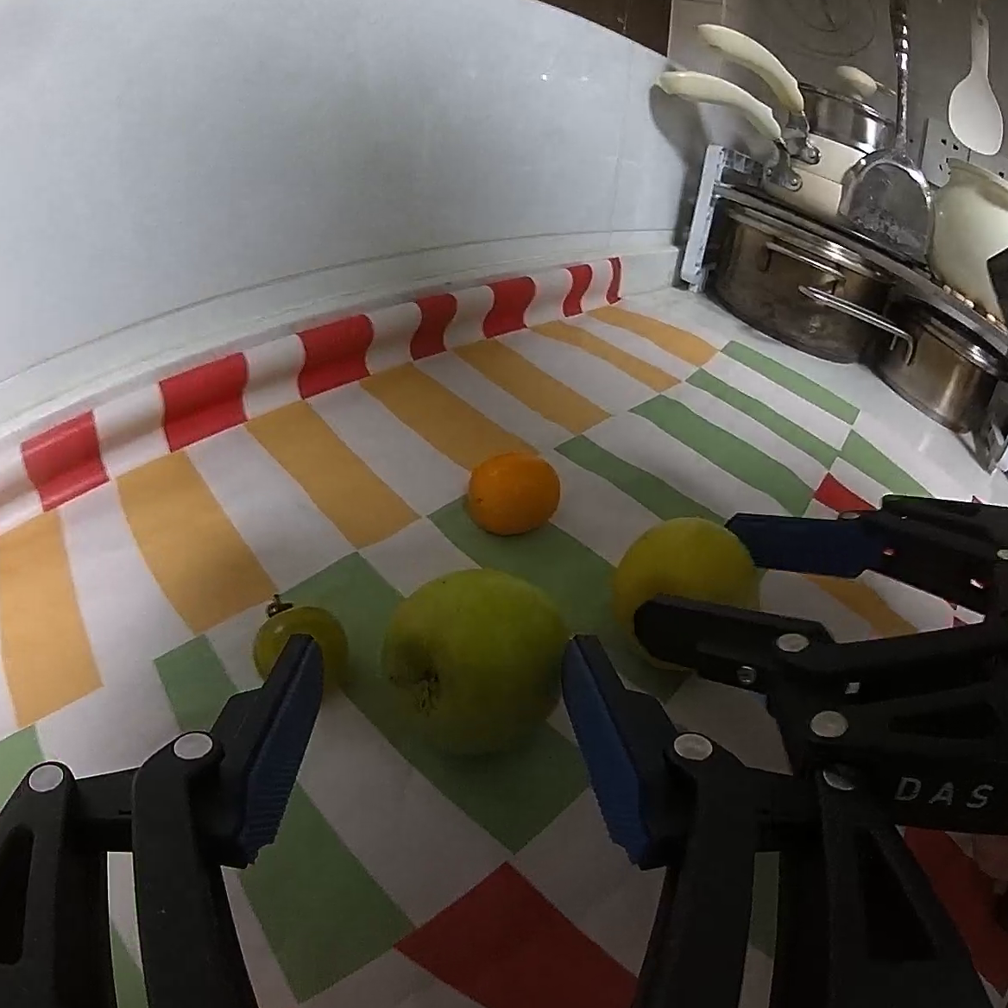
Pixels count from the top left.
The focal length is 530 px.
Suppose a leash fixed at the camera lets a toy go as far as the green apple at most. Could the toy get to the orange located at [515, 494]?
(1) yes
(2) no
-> (2) no
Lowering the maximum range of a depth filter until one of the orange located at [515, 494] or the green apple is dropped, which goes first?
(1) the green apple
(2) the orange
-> (2) the orange
